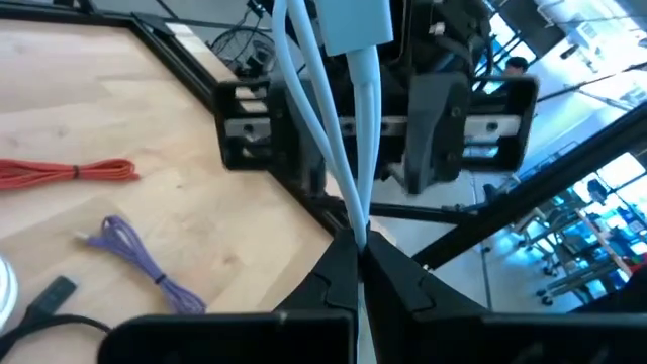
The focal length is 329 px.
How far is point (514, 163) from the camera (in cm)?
19.0
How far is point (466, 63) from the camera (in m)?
0.174
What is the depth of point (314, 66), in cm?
8.3
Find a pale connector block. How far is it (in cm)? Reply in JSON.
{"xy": [353, 23], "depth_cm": 8.1}
